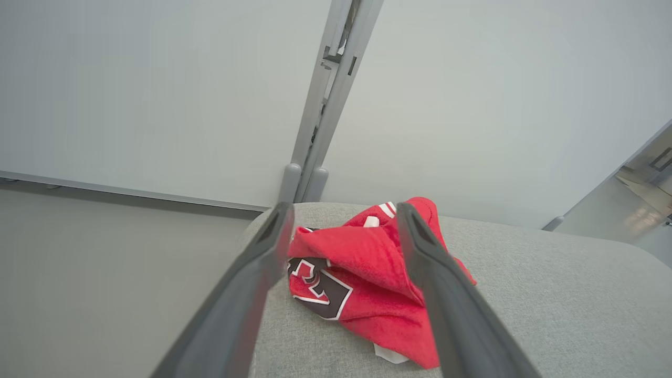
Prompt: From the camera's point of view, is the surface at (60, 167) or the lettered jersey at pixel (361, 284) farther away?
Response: The surface at (60, 167)

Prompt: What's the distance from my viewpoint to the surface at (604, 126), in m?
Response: 0.67m

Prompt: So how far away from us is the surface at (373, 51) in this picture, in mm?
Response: 506mm

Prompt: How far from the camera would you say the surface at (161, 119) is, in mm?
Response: 531mm

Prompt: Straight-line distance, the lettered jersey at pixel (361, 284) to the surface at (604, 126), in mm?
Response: 894mm

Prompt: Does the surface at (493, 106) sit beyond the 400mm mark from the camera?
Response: Yes

